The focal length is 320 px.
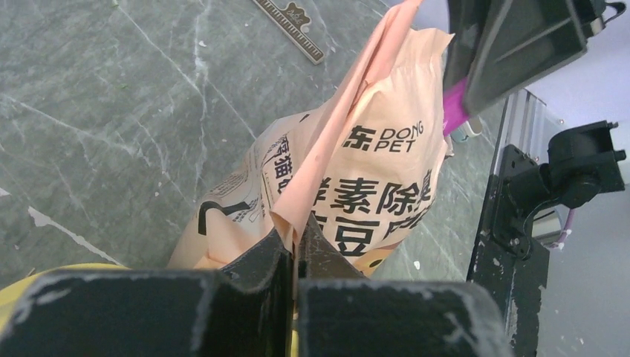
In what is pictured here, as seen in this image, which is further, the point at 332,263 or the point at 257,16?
the point at 257,16

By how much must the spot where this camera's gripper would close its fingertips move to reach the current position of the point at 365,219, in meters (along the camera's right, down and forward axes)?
(0.032, 0.002, 0.012)

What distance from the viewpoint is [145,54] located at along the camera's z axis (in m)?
0.371

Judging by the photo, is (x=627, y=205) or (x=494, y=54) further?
(x=627, y=205)

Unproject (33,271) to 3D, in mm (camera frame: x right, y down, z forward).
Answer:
(-226, 73, 255)

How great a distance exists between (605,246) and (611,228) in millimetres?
54

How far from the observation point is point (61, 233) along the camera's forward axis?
272 mm

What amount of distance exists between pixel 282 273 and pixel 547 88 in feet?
2.531

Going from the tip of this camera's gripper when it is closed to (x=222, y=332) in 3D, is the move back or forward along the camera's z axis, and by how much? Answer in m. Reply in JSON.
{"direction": "back", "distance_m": 0.111}

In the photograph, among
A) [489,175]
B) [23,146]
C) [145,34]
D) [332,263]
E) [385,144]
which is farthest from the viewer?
[489,175]

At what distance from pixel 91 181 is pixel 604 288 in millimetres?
718

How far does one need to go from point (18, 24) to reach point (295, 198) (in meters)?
0.406

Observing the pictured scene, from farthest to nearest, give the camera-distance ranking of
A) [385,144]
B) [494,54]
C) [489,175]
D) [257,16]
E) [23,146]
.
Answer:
[489,175]
[257,16]
[23,146]
[494,54]
[385,144]

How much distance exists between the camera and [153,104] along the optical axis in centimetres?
35.1

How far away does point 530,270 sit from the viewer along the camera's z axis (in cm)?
45.5

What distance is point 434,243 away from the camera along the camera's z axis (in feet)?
1.367

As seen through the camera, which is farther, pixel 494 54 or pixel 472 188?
pixel 472 188

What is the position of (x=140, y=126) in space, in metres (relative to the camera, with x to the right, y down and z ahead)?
(-0.183, -0.057, 0.335)

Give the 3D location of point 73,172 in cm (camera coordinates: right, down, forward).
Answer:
(-22.4, -0.8, 29.5)

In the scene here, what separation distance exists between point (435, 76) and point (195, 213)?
250 mm

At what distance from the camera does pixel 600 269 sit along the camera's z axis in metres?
0.519

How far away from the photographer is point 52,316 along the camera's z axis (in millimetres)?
31

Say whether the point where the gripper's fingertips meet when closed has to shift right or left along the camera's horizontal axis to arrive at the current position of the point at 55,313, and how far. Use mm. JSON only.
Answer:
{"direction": "left", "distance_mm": 20}

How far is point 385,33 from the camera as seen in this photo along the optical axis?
134 millimetres

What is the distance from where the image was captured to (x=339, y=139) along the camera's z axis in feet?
0.432

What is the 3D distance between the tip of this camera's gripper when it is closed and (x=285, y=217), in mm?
34

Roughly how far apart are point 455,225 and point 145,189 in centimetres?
38.6
